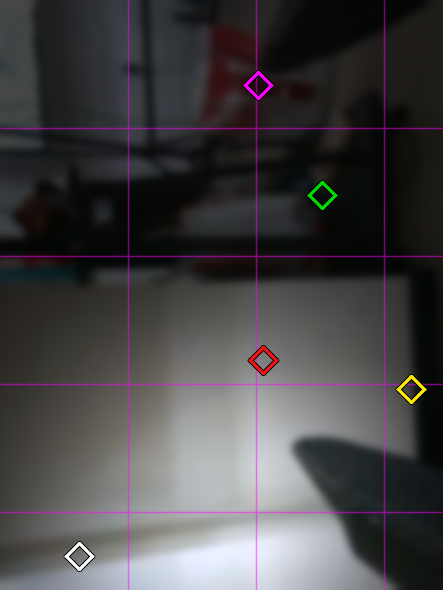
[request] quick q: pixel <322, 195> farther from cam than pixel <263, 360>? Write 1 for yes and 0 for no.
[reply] 1
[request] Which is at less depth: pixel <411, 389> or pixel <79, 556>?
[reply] Looks like pixel <79, 556>.
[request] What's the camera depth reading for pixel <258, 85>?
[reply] I'd say 125.5 cm.
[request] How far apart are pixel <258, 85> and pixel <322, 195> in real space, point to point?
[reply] About 36.2 cm.
